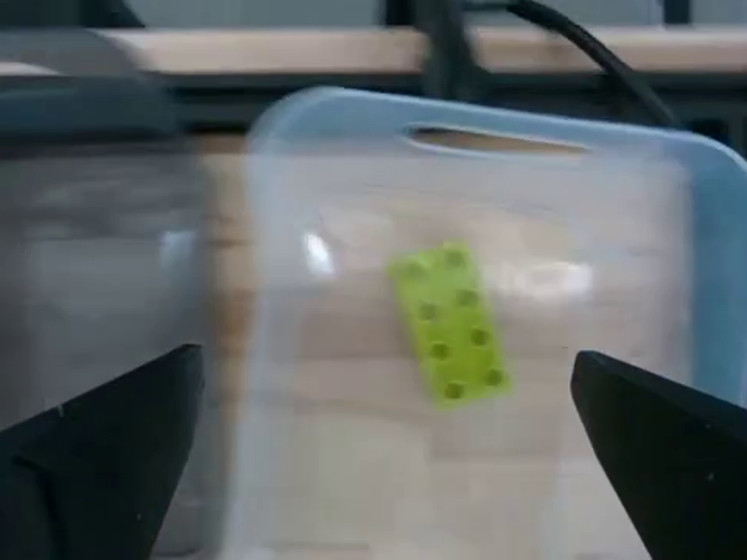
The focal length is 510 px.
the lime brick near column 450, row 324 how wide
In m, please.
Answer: 0.034 m
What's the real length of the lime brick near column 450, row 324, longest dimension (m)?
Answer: 0.064 m
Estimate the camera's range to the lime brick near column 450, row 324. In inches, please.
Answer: 8.0 in
